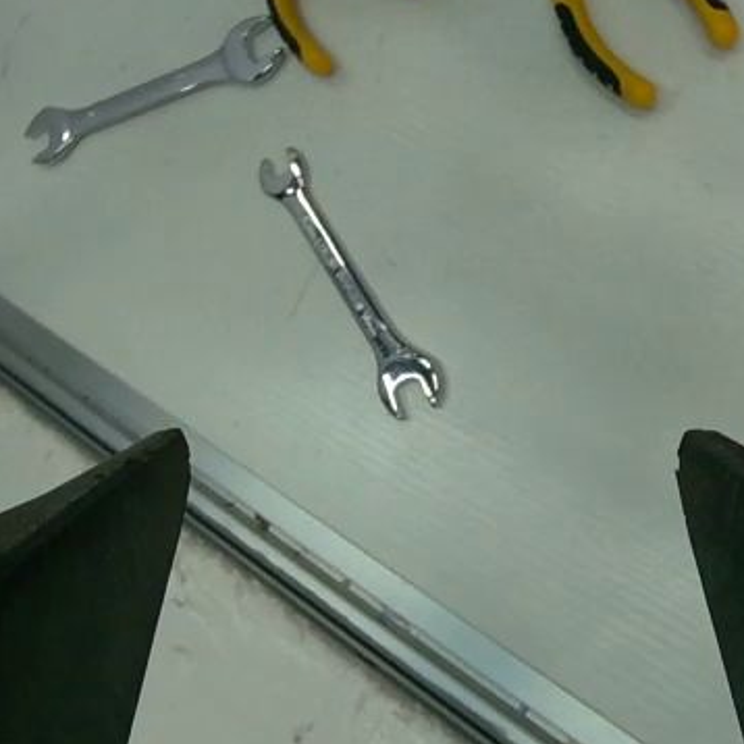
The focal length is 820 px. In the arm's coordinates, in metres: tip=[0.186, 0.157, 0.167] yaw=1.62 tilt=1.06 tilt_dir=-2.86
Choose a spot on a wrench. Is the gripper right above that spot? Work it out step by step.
Wrench: pixel (352, 285)
Spot straight below the gripper: (621, 455)
Error right in the picture ~ -0.116 m
Error up in the picture ~ 0.078 m
Picture right, in the arm's axes = (cos(yaw), sin(yaw)) = (cos(1.62), sin(1.62)) = (-0.049, 0.999)
Picture up, in the arm's axes = (-sin(yaw), cos(yaw)) = (-0.999, -0.049)
Move = error right * picture right + error up * picture up = -0.116 * (-0.049, 0.999) + 0.078 * (-0.999, -0.049) = (-0.072, -0.120) m
Goal = tip + move = (0.186, 0.157) + (-0.072, -0.120) = (0.114, 0.037) m
Length of the move = sqrt((-0.072)**2 + (-0.120)**2) = 0.140 m
Lined up (within 0.02 m)? 0.140 >= 0.02, so no
